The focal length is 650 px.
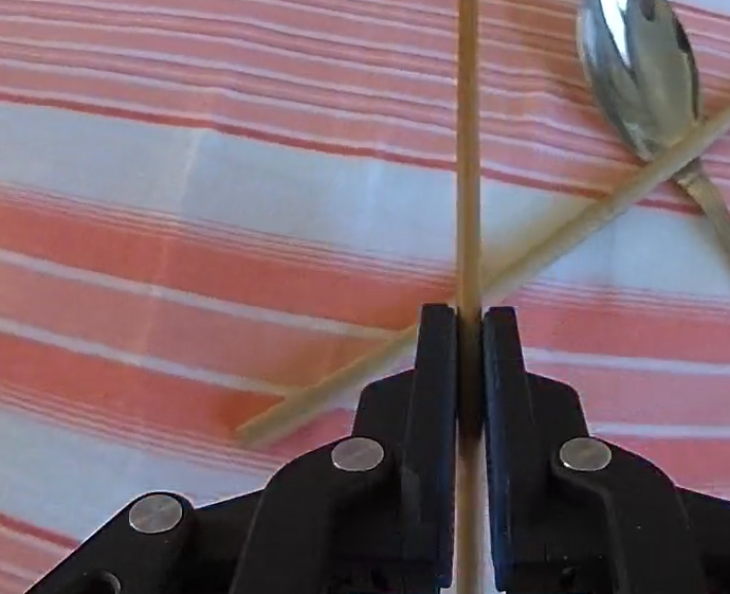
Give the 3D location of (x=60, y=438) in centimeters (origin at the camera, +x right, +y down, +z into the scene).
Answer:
(-7.1, 3.6, 13.9)

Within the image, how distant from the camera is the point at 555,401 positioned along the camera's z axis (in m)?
0.091

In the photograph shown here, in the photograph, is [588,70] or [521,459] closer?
[521,459]

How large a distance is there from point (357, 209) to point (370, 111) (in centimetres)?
2.9

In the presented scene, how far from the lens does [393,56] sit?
17.4 cm

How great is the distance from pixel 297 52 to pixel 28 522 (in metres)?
0.142

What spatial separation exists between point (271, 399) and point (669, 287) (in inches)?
4.10

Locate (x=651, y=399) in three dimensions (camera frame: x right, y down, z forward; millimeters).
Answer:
(69, 28, 150)

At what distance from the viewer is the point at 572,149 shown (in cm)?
16.9

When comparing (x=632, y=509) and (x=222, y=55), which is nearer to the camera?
(x=632, y=509)

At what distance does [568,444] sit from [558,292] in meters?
0.084

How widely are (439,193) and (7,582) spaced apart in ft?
0.480

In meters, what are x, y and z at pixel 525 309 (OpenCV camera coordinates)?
(0.038, 0.004, 0.155)

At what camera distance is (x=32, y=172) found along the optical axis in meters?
0.157

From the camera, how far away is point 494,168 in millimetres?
166

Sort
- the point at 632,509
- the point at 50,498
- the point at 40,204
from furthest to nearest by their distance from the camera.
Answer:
1. the point at 40,204
2. the point at 50,498
3. the point at 632,509

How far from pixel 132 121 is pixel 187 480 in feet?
0.303

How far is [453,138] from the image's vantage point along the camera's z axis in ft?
0.550

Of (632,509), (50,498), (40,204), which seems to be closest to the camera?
(632,509)

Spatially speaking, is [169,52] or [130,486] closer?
[130,486]

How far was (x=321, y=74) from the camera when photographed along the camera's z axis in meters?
0.171

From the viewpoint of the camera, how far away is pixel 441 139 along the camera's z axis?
0.549ft

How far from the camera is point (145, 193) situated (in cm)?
15.8
